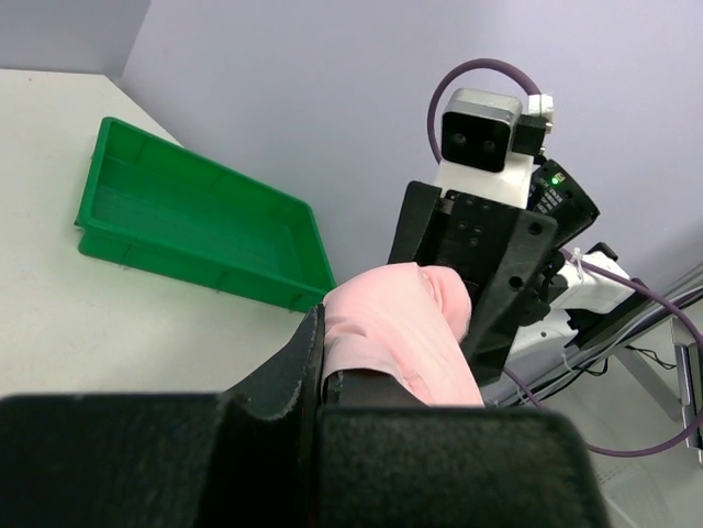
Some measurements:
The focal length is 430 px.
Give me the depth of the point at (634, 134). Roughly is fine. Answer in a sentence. The z-distance from the camera to the point at (634, 134) is 64 centimeters.
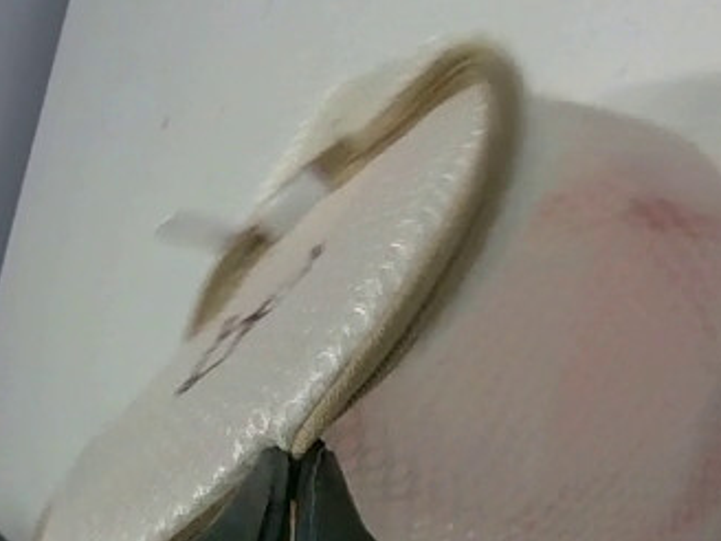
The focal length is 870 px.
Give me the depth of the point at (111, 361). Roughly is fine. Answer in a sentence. The z-distance from the camera to the point at (111, 361) is 54 centimeters.
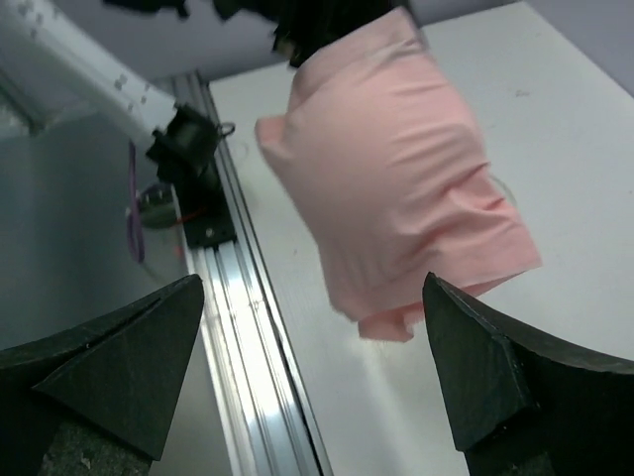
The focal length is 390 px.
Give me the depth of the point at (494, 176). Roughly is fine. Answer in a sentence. The z-distance from the camera to the point at (494, 176) is 60 centimeters.
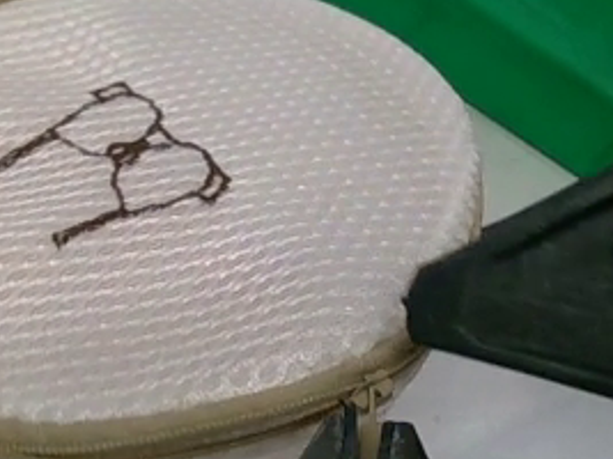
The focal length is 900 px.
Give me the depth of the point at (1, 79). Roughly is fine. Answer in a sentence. The z-distance from the camera to the point at (1, 79) is 21 centimeters.
